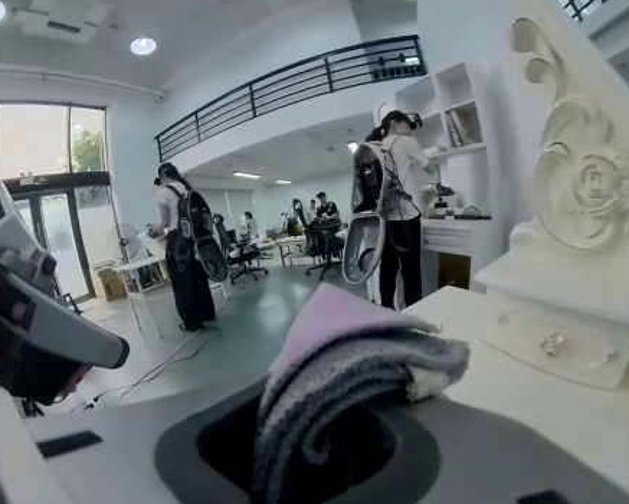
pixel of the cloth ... (x=346, y=354)
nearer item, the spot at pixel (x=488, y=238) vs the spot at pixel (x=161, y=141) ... the spot at pixel (x=488, y=238)
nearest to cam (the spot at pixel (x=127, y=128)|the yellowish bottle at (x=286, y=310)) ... not in view
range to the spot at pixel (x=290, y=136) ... 12.0 feet
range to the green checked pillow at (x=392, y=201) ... can't see any green checked pillow
